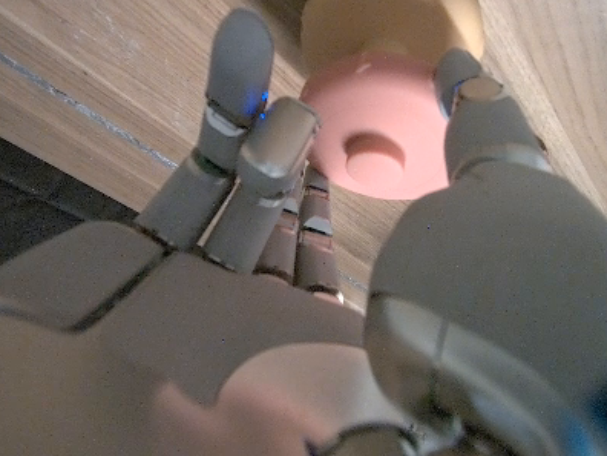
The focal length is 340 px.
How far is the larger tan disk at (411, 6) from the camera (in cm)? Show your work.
True size ~ 7.8 cm
Endpoints: (302, 12), (478, 3)
Apparent size = sqrt((478 - 302)**2 + (12 - 3)**2) = 176 px
Depth = focal length * true size / apparent size = 340 * 7.8 / 176 = 15.1 cm
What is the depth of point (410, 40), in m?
0.144
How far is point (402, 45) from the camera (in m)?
0.145
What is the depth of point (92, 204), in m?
0.571
